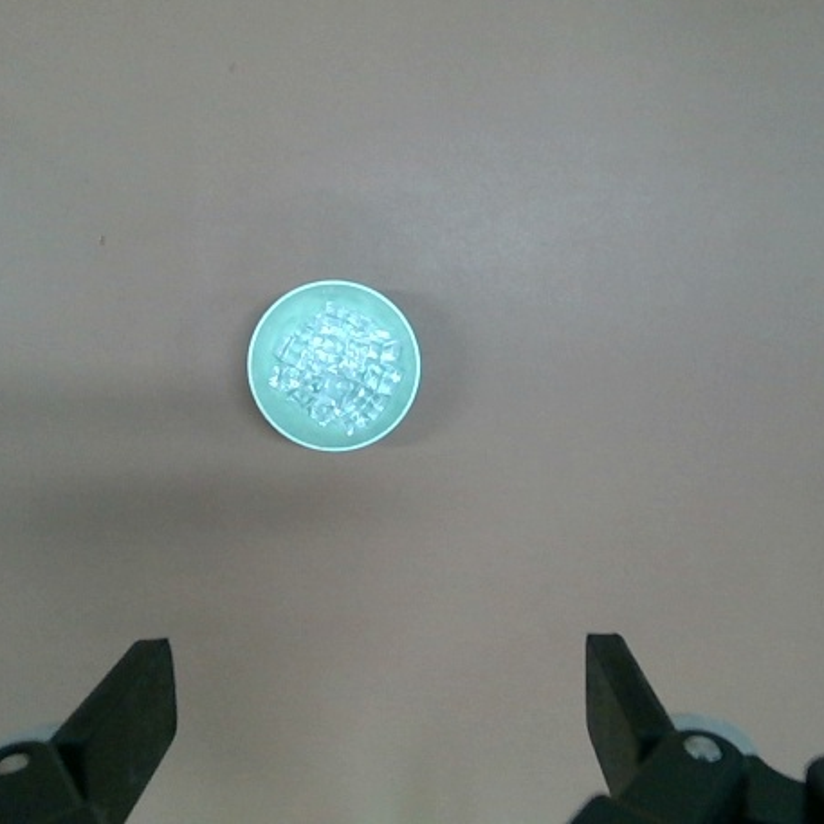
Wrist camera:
gripper advance to level with the green bowl seen at (300, 305): 414 mm.
the green bowl seen at (300, 305) sideways correction: Left 87 mm.
